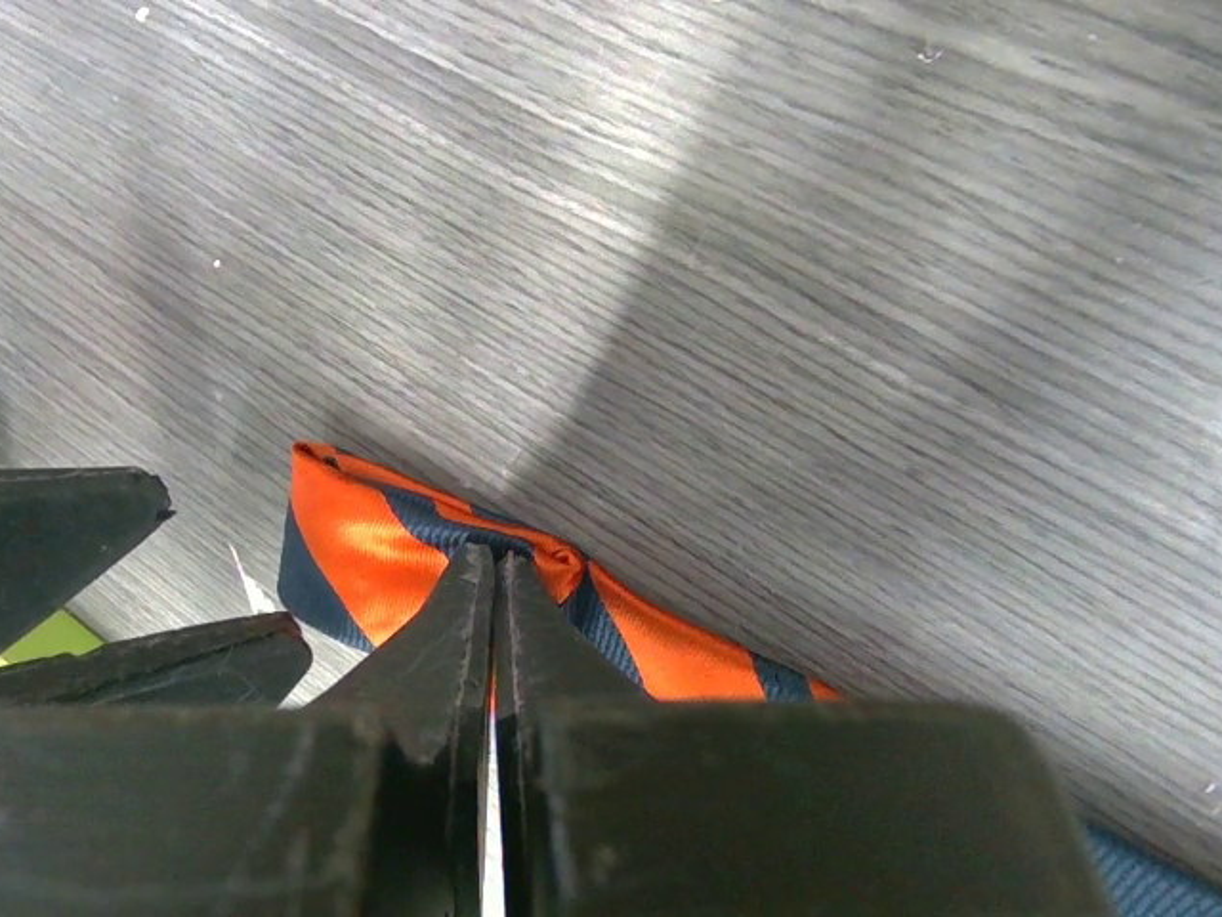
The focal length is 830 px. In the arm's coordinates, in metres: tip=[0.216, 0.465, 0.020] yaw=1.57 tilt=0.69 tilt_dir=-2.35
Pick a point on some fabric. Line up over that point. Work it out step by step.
Fabric: pixel (377, 526)
Spot straight below the gripper: (516, 550)
Offset right in the picture ≈ -0.022 m
Offset up in the picture ≈ 0.006 m
Picture right, in the arm's axes = (cos(yaw), sin(yaw)) = (cos(1.57), sin(1.57)) = (0.001, 1.000)
Picture up, in the arm's axes = (-sin(yaw), cos(yaw)) = (-1.000, 0.001)
Move = offset right × picture right + offset up × picture up = -0.022 × (0.001, 1.000) + 0.006 × (-1.000, 0.001) = (-0.006, -0.022) m
Goal = tip + move = (0.216, 0.465) + (-0.006, -0.022) = (0.210, 0.443) m
Distance to move = √((-0.006)² + (-0.022)²) = 0.023 m
Lined up already (within 0.02 m)? 0.023 ≥ 0.02, so no
